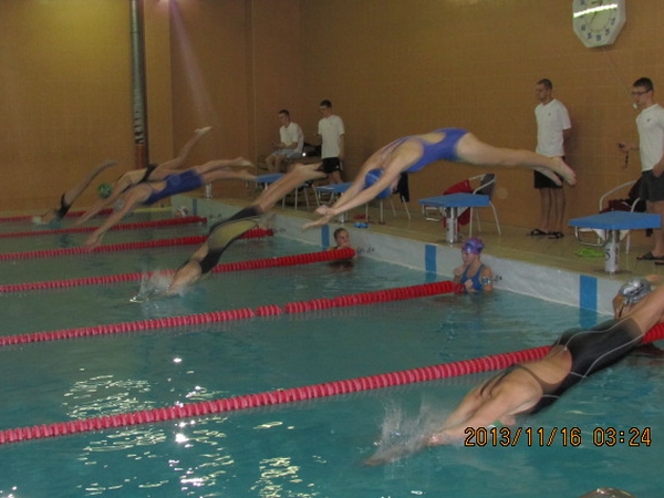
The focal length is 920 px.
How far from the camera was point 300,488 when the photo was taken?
4280 mm

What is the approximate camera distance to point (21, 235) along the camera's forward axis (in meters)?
12.6

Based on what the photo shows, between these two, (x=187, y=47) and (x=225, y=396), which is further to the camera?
(x=187, y=47)

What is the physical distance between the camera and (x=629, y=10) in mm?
9391

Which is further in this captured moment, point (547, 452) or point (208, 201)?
point (208, 201)

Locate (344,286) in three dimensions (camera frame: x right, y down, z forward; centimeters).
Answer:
(12, 36, 884)

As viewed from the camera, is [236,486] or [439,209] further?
[439,209]

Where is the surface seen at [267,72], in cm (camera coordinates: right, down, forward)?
(-116, -317, 1646)

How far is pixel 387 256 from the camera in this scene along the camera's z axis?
10.2 m

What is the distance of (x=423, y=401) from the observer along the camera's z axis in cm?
540

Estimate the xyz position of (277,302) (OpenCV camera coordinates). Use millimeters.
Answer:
(-487, 477, 8153)

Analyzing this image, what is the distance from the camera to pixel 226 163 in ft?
35.0

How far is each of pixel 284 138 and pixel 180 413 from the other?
975 cm

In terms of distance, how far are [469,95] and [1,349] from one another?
715 cm

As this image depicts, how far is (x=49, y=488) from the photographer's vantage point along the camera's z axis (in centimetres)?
431

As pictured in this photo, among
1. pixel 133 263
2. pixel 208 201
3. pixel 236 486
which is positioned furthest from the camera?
pixel 208 201

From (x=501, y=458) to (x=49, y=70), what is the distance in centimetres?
1274

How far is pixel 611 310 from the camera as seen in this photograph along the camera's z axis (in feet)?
24.1

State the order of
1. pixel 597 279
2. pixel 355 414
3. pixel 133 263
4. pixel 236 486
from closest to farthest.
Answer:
pixel 236 486, pixel 355 414, pixel 597 279, pixel 133 263

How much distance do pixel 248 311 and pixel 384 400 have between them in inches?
95.9

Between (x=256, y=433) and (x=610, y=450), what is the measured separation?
1.85 m

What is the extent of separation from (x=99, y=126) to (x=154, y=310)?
862cm

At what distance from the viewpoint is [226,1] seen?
1638 centimetres
